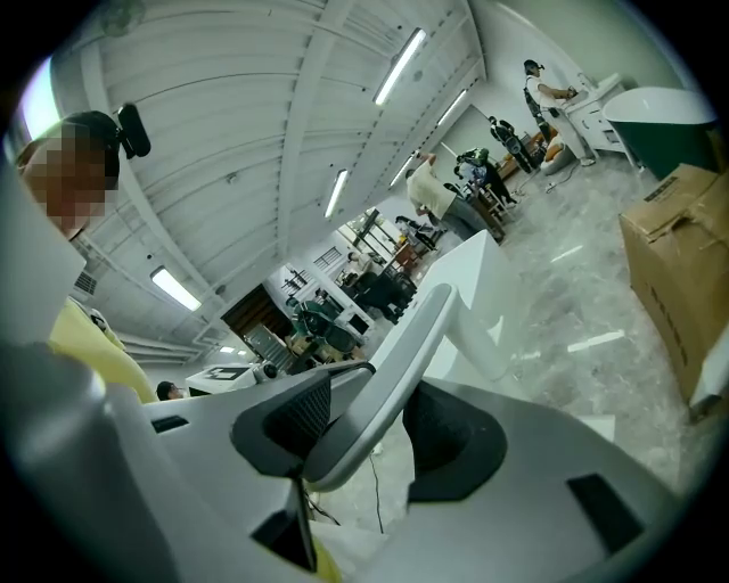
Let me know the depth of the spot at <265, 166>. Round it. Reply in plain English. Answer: That's 1.7 meters.
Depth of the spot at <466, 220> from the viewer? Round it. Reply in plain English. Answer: 2.1 meters or so.
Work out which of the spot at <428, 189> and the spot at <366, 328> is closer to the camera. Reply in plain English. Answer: Pretty sure it's the spot at <428, 189>.
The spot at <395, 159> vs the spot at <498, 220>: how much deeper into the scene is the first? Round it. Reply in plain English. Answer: It's 1.6 meters farther away.
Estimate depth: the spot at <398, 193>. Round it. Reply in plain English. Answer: Estimated at 4.4 meters.
